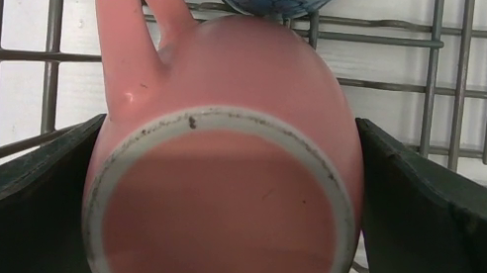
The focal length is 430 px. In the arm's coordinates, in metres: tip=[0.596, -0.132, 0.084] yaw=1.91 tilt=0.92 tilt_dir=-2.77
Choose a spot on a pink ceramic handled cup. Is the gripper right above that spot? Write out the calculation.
Pink ceramic handled cup: at (225, 193)
Where the gripper would land: (235, 126)
Gap right in the picture ≈ 0.004 m
Gap up in the picture ≈ -0.010 m
Picture right, in the arm's axes = (cos(yaw), sin(yaw)) = (cos(1.91), sin(1.91)) = (-0.333, 0.943)
Picture up, in the arm's axes = (-sin(yaw), cos(yaw)) = (-0.943, -0.333)
Move = gap right × picture right + gap up × picture up = 0.004 × (-0.333, 0.943) + (-0.010) × (-0.943, -0.333) = (0.008, 0.007) m
Target = tip + move = (0.596, -0.132) + (0.008, 0.007) = (0.604, -0.125) m
Distance to move = √(0.008² + 0.007²) = 0.011 m
Lined up (within 0.02 m)? 0.011 < 0.02, so yes
